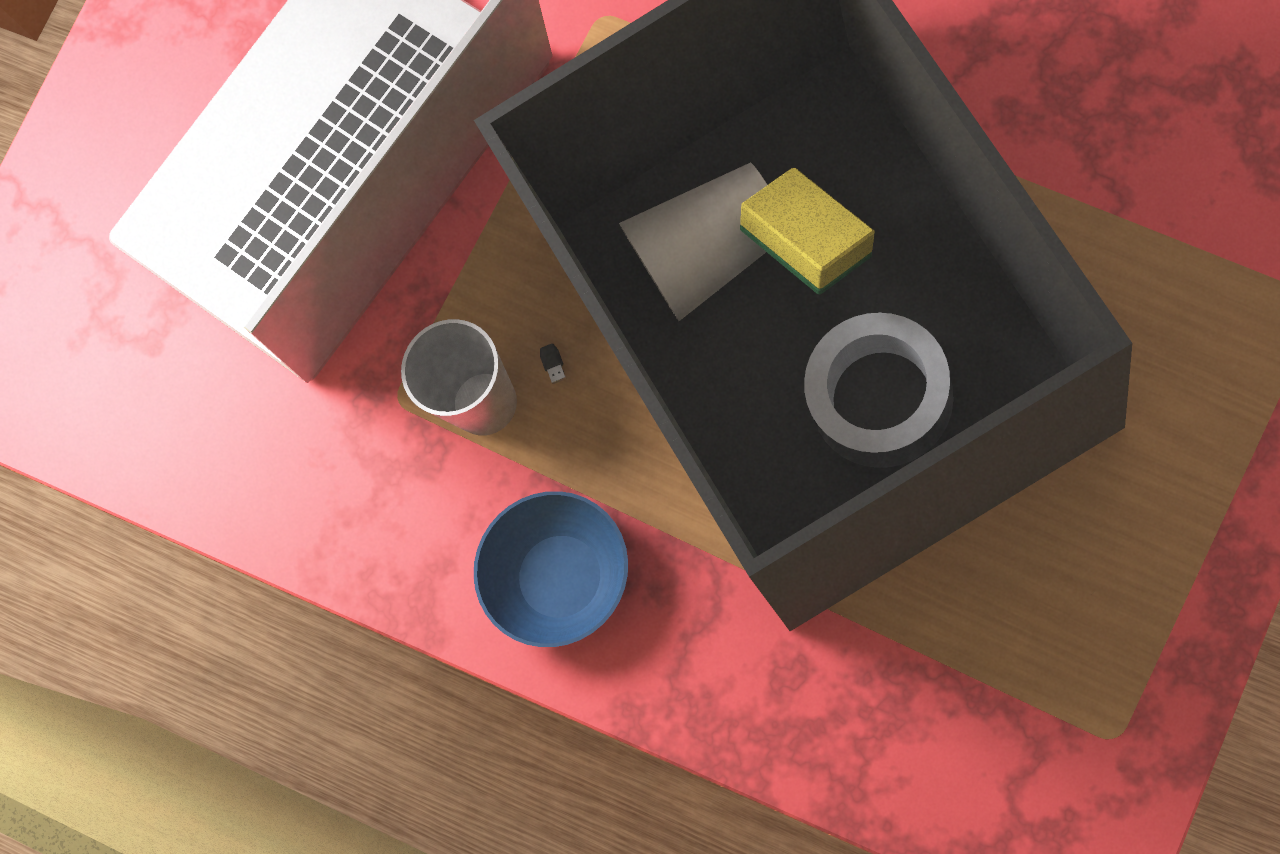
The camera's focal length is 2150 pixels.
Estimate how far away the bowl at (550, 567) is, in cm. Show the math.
True size ≈ 12.1 cm
Edges: (550, 491), (550, 646)
Apparent size = 646 − 491 = 155 px
Depth = focal length × true size ÷ apparent size = 2150 × 12.1 ÷ 155 = 167.8 cm
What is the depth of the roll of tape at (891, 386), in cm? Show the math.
True size ≈ 10.9 cm
Edges: (809, 407), (949, 372)
Apparent size = √((949 − 809)² + (407 − 372)²) = 144 px
Depth = focal length × true size ÷ apparent size = 2150 × 10.9 ÷ 144 = 162.7 cm
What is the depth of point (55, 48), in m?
2.846
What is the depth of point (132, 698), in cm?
258.8
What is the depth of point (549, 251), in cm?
177.2
